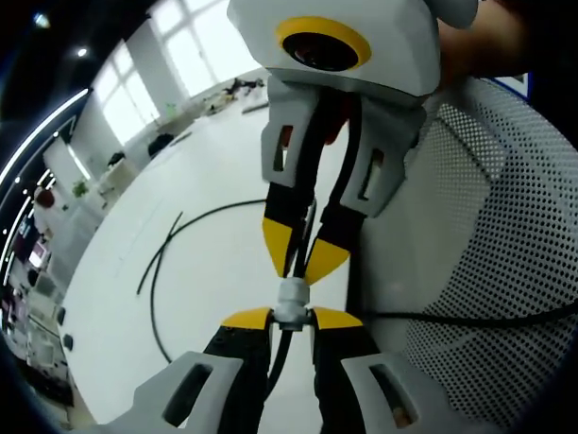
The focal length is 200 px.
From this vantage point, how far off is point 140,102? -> 84.5 in.
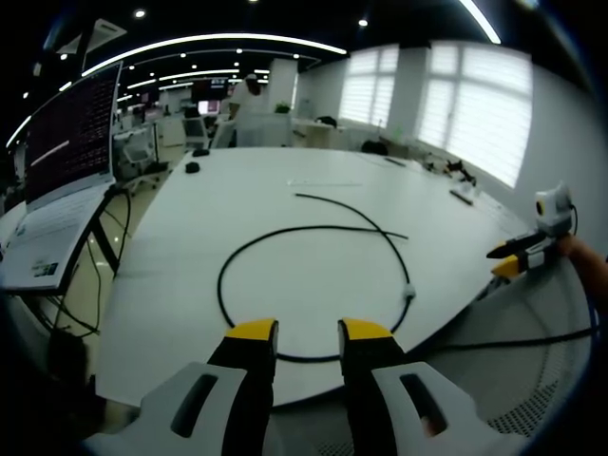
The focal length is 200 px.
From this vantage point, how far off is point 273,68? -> 163.8 in.
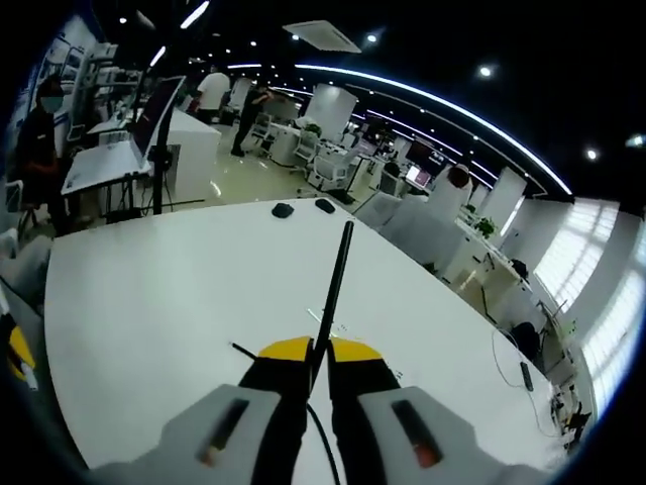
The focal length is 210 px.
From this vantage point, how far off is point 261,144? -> 175.2 in.
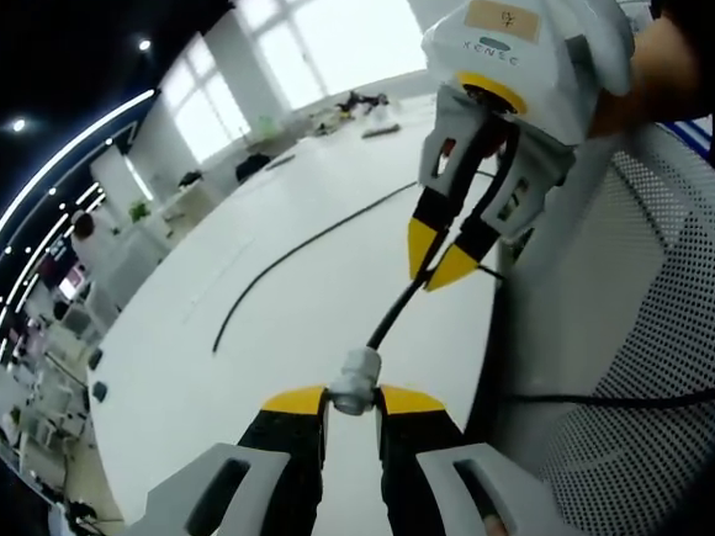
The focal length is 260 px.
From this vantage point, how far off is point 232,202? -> 40.7 in.
